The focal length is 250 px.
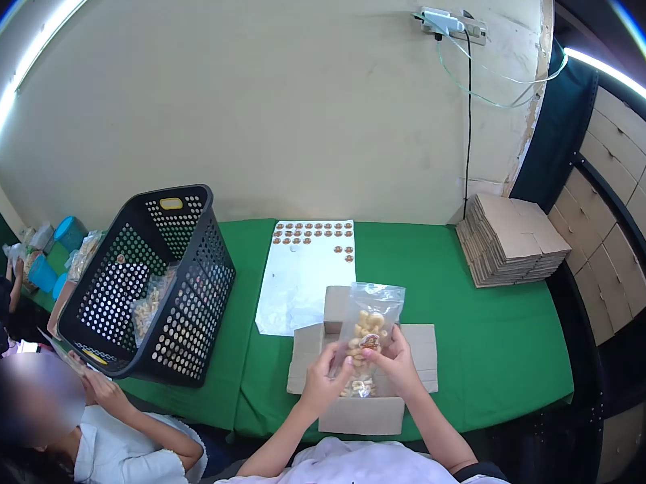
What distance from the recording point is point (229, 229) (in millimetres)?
1031

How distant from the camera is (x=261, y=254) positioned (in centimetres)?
91.9

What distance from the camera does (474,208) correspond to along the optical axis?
84.8 cm

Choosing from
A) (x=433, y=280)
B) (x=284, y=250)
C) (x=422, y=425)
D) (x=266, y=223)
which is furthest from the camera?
(x=266, y=223)

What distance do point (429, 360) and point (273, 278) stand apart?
57.5 centimetres

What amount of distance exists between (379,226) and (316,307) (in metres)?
0.441

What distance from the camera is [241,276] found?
0.846 meters

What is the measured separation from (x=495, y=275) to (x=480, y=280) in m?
0.071

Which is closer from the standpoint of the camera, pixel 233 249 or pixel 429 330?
pixel 429 330

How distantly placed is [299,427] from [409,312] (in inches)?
21.35

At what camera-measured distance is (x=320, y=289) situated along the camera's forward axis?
0.819 meters

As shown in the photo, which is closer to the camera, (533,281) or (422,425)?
(422,425)

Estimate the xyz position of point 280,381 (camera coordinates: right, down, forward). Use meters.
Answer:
(-0.117, 0.394, 0.611)

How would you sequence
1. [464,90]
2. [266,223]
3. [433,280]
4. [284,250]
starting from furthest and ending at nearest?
[266,223] > [284,250] > [433,280] > [464,90]

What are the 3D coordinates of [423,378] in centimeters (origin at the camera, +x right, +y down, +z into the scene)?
(26.0, 35.1, 52.9)

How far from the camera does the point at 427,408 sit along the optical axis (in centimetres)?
30.5

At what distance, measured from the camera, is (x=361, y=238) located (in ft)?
3.146

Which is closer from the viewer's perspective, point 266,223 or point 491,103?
point 491,103

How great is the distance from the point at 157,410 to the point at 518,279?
4.446 feet

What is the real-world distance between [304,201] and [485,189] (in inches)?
28.99

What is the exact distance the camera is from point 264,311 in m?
0.758

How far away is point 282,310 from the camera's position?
2.504 feet

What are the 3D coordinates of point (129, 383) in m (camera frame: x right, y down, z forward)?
(-0.529, 0.387, 0.435)
